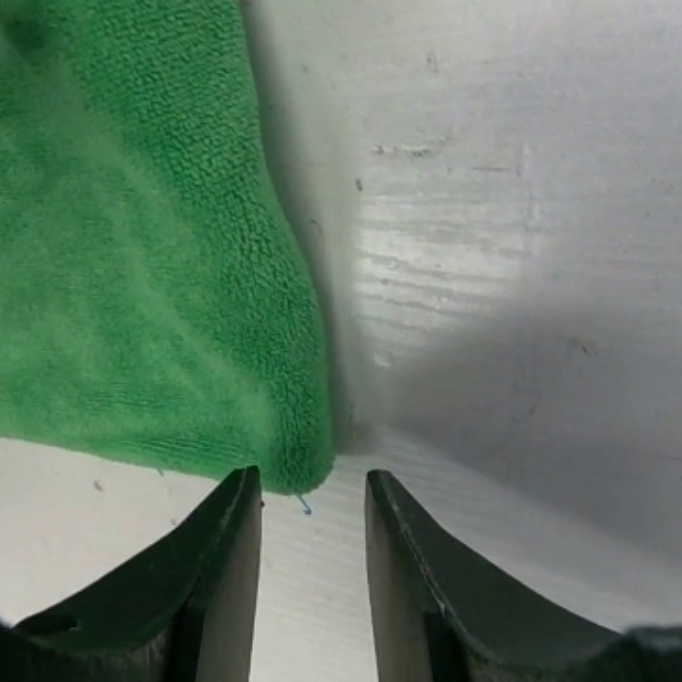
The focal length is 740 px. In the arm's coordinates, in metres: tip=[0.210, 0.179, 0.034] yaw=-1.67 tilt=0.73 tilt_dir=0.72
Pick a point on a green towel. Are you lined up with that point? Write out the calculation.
Green towel: pixel (66, 268)
Going straight down, the gripper lands at: (371, 441)
Gap right in the picture: about -0.084 m
Gap up in the picture: about 0.032 m
Picture right, in the arm's axes = (cos(yaw), sin(yaw)) = (cos(-1.67), sin(-1.67)) = (-0.099, -0.995)
Picture up, in the arm's axes = (-sin(yaw), cos(yaw)) = (0.995, -0.099)
Move = gap right * picture right + gap up * picture up = -0.084 * (-0.099, -0.995) + 0.032 * (0.995, -0.099) = (0.040, 0.080) m
Goal = tip + move = (0.210, 0.179) + (0.040, 0.080) = (0.250, 0.259) m
Length of the move = sqrt(0.040^2 + 0.080^2) = 0.089 m
Lined up (within 0.02 m)? 0.089 >= 0.02, so no
